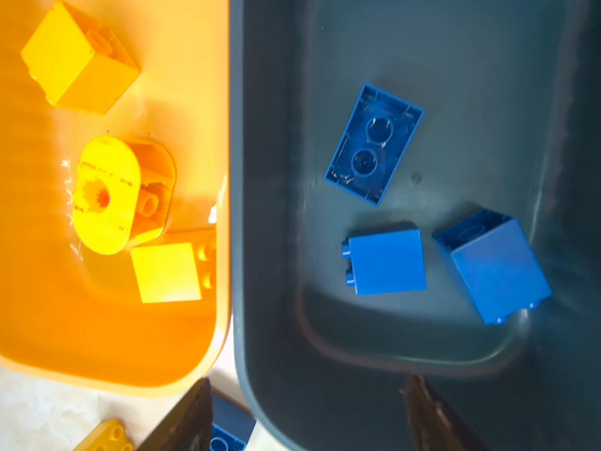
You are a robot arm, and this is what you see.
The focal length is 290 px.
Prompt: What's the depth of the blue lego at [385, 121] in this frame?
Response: approximately 144 mm

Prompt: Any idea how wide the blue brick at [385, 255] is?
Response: approximately 38 mm

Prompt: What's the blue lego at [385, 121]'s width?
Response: approximately 31 mm

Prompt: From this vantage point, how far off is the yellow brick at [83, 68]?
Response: approximately 154 mm

